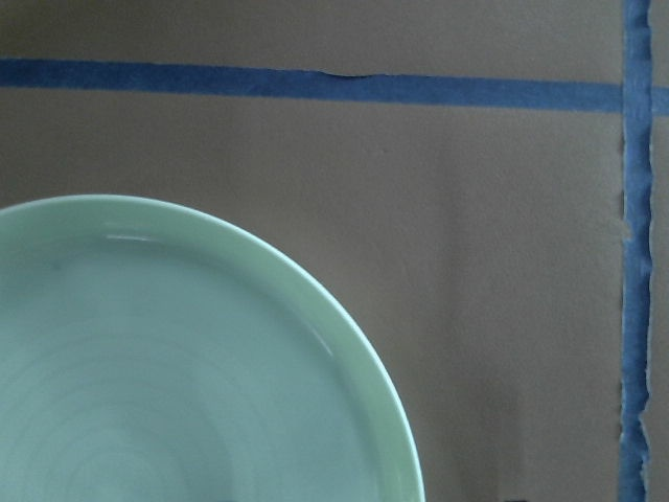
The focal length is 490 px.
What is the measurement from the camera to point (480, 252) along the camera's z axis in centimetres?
16.1

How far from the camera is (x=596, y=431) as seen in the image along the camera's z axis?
15.7cm

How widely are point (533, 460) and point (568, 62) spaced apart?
0.436ft

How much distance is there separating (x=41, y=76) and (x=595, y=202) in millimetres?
192

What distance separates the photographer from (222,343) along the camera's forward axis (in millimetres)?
155

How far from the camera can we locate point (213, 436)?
0.505 feet

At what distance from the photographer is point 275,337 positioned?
15.4cm

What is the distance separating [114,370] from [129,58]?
105 millimetres

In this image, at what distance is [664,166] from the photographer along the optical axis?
161mm

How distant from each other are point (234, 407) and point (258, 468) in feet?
0.067

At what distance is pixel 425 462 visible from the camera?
157 millimetres

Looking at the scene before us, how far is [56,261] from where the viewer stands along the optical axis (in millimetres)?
154

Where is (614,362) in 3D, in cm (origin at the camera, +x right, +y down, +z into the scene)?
(9.1, 3.6, 15.8)

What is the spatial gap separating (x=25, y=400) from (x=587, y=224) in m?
0.191

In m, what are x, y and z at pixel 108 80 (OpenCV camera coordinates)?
(-0.077, -0.059, 0.165)

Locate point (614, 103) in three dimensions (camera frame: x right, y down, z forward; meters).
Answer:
(0.094, -0.051, 0.163)

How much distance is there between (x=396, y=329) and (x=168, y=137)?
100 mm

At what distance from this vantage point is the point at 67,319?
0.511ft
